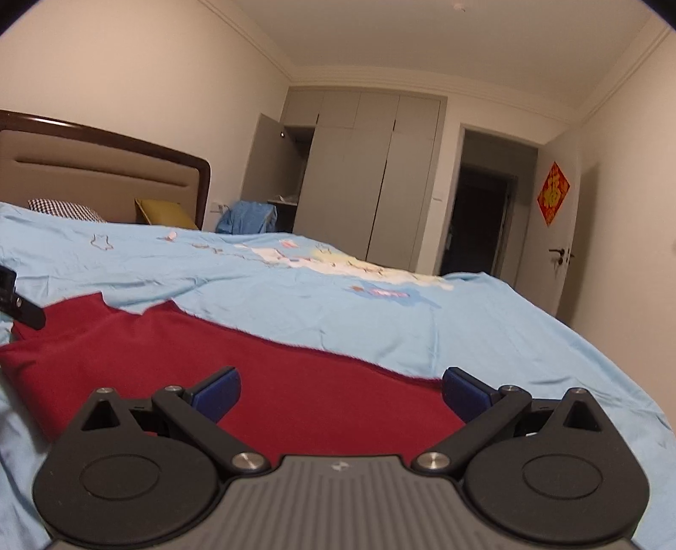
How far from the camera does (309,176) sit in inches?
123.35

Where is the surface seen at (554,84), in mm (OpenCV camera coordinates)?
(1981, -1808, 2009)

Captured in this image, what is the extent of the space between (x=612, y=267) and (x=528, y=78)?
187.2cm

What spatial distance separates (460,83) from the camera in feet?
8.588

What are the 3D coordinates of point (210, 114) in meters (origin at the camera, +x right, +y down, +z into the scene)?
(-1.088, -1.389, 2.295)

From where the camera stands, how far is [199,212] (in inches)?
86.35

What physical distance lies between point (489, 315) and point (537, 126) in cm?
277.3

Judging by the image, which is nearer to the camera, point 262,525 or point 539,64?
point 262,525

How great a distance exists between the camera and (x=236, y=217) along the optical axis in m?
2.783

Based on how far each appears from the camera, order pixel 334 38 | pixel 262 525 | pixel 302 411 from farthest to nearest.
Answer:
pixel 334 38
pixel 302 411
pixel 262 525

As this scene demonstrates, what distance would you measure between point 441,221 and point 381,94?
57.79 inches

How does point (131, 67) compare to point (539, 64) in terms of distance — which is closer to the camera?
point (131, 67)

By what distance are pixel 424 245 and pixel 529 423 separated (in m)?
2.914

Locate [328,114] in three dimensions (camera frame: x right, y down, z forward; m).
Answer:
(-0.104, -1.704, 3.049)

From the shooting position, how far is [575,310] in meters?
1.961

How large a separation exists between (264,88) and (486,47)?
2186mm

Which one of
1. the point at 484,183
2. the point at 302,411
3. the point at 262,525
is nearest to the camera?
the point at 262,525

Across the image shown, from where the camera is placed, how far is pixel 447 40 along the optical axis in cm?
207.4

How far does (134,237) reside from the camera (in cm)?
87.3

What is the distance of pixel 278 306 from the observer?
56.2 centimetres

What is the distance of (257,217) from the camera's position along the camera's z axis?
9.106 feet

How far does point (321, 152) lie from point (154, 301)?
116.48 inches

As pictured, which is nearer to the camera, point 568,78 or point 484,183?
point 568,78
